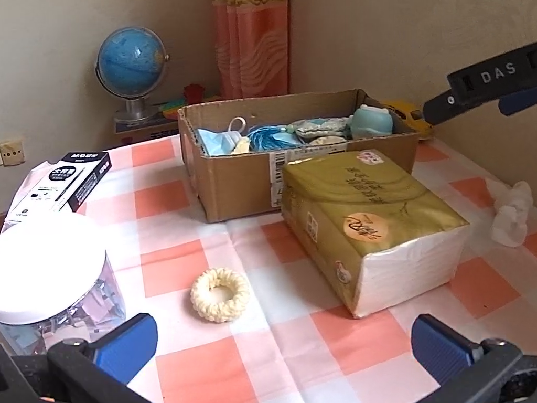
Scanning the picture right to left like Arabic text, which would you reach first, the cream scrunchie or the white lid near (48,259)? the cream scrunchie
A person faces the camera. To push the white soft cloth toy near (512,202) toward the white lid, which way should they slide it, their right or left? right
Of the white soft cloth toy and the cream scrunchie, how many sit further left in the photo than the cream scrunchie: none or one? none
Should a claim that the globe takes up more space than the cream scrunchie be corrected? no
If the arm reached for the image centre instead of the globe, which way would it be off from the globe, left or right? right
